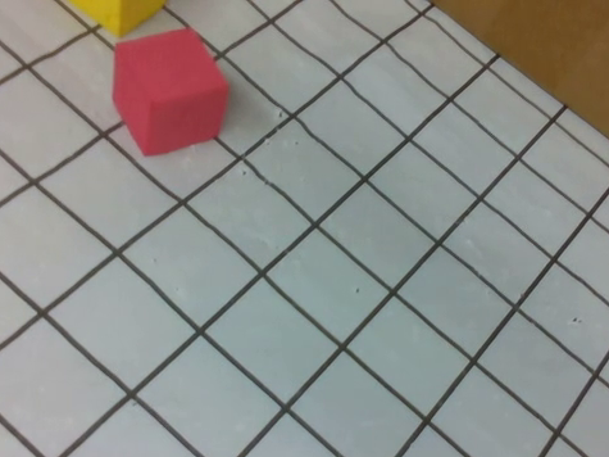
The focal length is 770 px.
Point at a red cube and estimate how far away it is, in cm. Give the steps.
Location: (168, 93)
Endpoints: (156, 34), (184, 146)
Apparent size = √((184 − 156)² + (146 − 34)²) = 115 px
Actual size ≈ 4.9 cm
Depth = focal length × actual size / apparent size = 770 × 4.9 / 115 = 32.8 cm
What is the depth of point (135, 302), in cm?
31.3
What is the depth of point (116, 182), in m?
0.334
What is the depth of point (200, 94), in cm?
32.8
